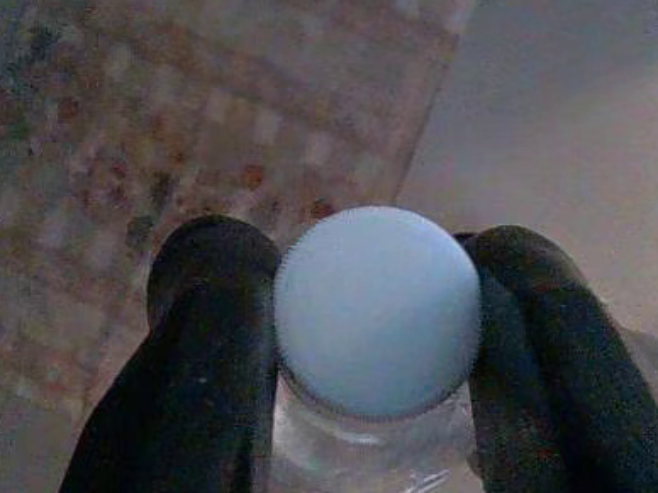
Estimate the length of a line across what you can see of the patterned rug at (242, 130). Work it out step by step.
Physical size ~ 41.3 cm
Edges: (17, 38), (393, 193)
Apparent size = sqrt((393 - 17)**2 + (193 - 38)**2) = 407 px
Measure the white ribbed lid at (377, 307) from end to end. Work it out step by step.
Physical size ~ 2.6 cm
Edges: (377, 207), (377, 417)
Apparent size = 417 - 207 = 210 px
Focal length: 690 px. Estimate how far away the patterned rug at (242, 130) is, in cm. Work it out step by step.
Depth = focal length * physical size / apparent size = 690 * 41.3 / 407 = 70.0 cm
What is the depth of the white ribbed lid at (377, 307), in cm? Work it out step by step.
Depth = focal length * physical size / apparent size = 690 * 2.6 / 210 = 8.5 cm
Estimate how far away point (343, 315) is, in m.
0.09
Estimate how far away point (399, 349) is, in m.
0.09
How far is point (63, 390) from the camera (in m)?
0.73
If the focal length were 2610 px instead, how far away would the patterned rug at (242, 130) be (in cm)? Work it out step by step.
Depth = focal length * physical size / apparent size = 2610 * 41.3 / 407 = 264.8 cm
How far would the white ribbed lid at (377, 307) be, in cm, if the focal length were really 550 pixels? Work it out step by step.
Depth = focal length * physical size / apparent size = 550 * 2.6 / 210 = 6.8 cm
